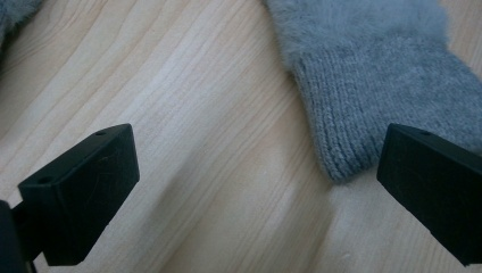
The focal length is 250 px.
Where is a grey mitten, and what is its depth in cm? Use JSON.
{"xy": [380, 76], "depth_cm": 12.5}
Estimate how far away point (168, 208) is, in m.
0.11
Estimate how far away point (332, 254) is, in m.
0.11
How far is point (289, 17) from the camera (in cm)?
14.4
